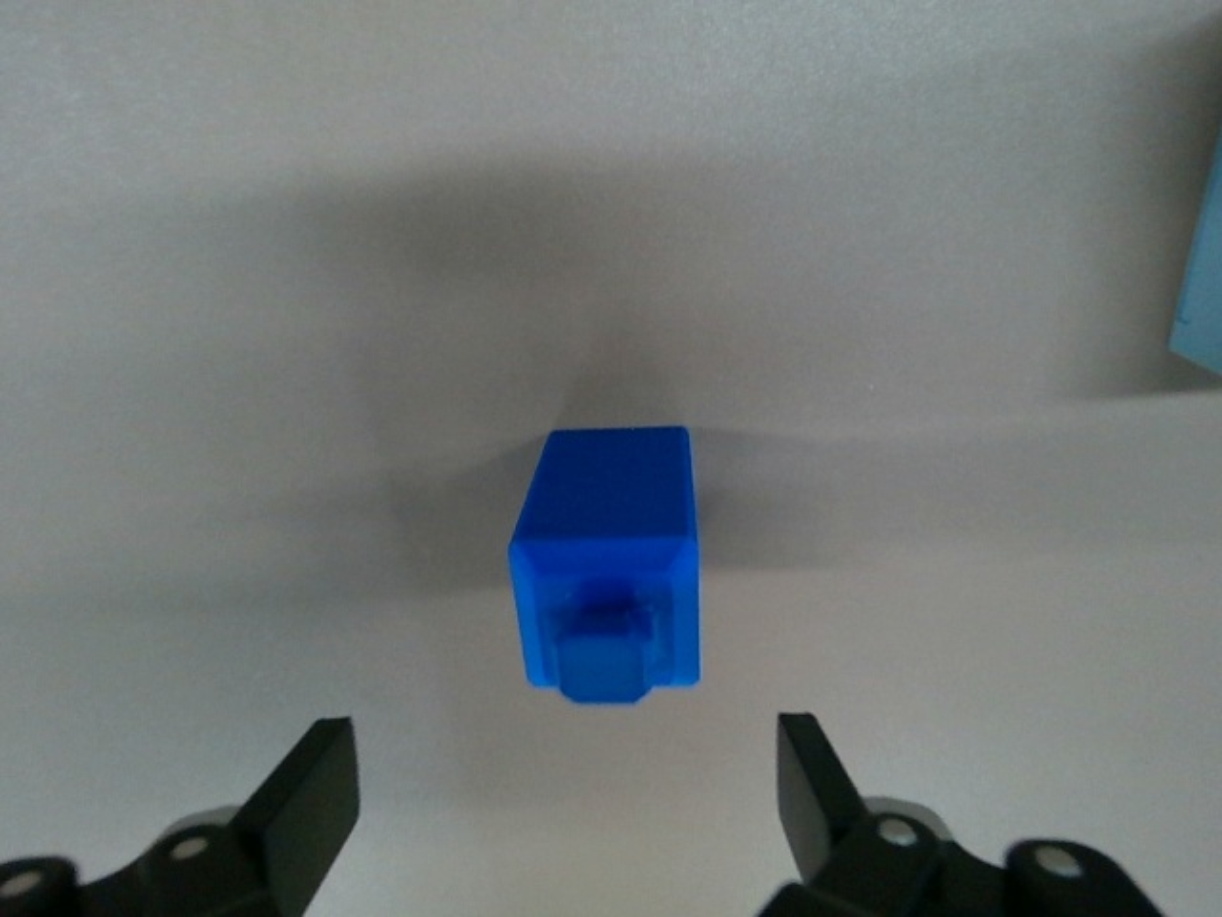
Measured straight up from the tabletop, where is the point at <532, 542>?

6.4 cm.

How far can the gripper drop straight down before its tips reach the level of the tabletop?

10.0 cm.

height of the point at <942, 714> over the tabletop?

0.0 cm.

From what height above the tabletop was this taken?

21.6 cm.

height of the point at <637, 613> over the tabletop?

7.3 cm.

